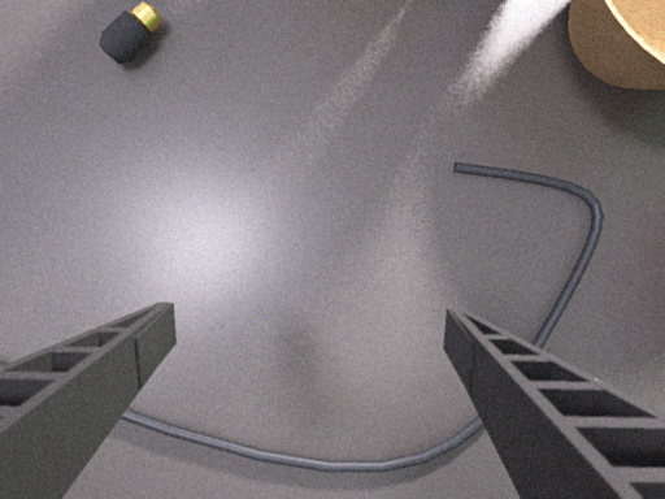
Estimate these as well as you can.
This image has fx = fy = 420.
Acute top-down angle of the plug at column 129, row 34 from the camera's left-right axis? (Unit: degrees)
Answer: 48
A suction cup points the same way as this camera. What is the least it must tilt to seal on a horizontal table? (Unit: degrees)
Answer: 5
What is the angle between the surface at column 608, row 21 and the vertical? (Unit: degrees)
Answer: 26
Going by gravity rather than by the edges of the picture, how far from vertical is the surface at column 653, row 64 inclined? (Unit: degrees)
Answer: 26
